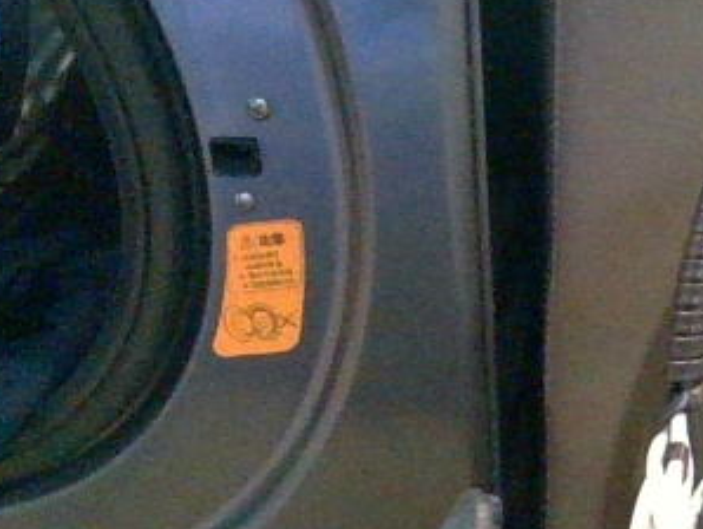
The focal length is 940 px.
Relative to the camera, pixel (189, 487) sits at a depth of 17.3 in.
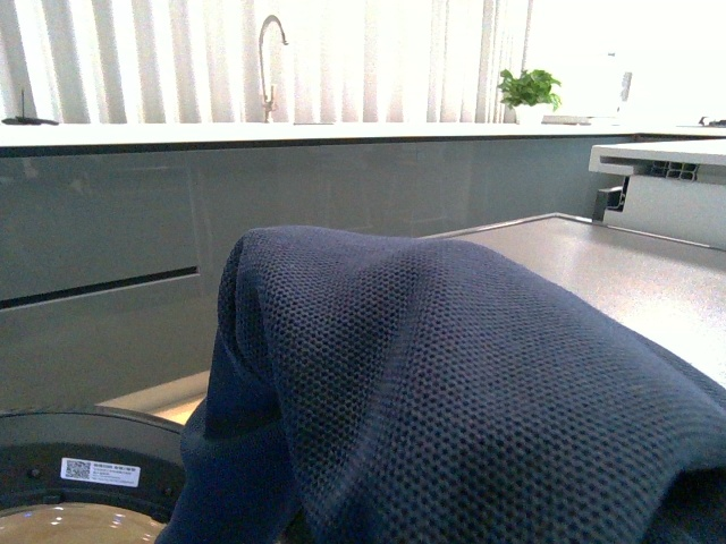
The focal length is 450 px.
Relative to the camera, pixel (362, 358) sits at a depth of 2.6 in.
